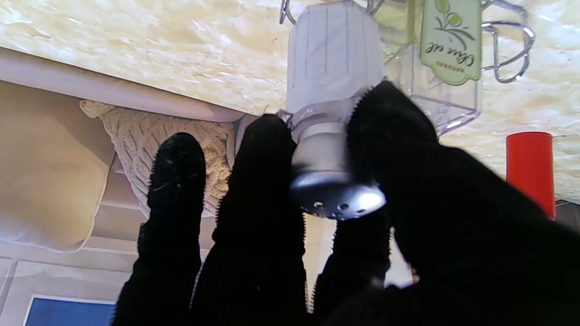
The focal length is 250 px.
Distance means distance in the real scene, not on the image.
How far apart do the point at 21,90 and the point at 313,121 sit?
434mm

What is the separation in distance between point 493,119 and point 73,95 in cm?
58.2

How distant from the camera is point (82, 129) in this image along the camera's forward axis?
1.123 ft

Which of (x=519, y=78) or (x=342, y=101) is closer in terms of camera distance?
(x=342, y=101)

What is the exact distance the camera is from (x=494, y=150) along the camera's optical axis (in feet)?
1.421

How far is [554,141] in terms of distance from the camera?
1.166 feet

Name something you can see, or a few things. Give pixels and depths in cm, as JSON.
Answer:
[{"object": "white salt shaker", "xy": [333, 77], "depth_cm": 10.1}]

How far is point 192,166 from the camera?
3.96 inches

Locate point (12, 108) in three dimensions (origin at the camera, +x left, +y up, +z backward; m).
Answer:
(0.352, 0.070, -0.320)

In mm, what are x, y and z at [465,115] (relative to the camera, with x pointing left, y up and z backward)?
(-89, 22, -118)

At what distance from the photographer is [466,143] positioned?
1.386ft

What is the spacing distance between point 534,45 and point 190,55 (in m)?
0.335

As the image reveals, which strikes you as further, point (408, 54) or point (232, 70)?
point (232, 70)

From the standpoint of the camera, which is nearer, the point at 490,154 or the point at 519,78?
the point at 519,78

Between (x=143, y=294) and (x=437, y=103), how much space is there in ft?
0.485

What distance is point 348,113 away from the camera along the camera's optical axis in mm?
95

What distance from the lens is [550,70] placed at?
21.7 cm

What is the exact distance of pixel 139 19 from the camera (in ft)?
0.815
